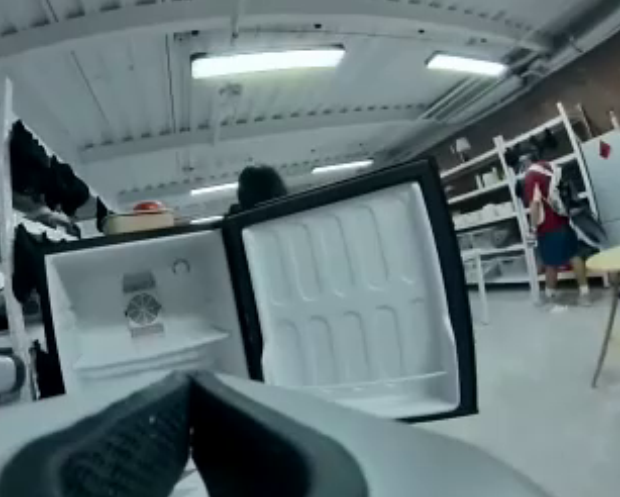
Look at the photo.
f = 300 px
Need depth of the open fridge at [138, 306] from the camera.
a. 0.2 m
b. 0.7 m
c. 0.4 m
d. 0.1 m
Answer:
b. 0.7 m
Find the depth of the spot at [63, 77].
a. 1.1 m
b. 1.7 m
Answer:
b. 1.7 m
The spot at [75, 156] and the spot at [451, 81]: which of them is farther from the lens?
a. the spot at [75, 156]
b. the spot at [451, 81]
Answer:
b. the spot at [451, 81]
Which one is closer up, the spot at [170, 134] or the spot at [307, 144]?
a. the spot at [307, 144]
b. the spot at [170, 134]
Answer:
b. the spot at [170, 134]
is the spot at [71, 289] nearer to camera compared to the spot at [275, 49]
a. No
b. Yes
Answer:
b. Yes
